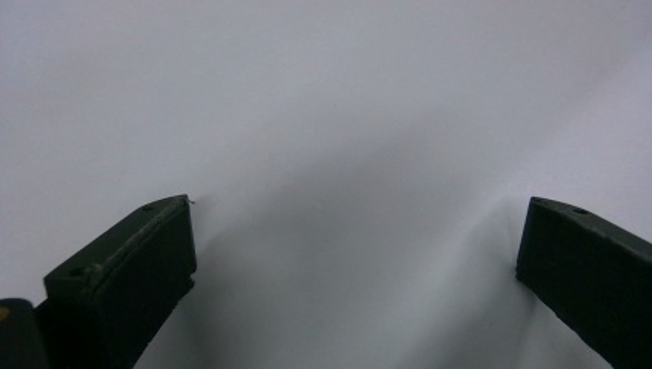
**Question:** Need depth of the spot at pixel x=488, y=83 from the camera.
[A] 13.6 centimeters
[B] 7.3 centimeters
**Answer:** A

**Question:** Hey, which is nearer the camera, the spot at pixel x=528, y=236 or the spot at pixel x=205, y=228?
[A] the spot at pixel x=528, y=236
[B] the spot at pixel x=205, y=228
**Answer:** A

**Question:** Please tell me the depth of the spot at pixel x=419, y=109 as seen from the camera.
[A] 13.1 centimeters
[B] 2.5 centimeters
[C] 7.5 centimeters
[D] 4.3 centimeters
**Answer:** A

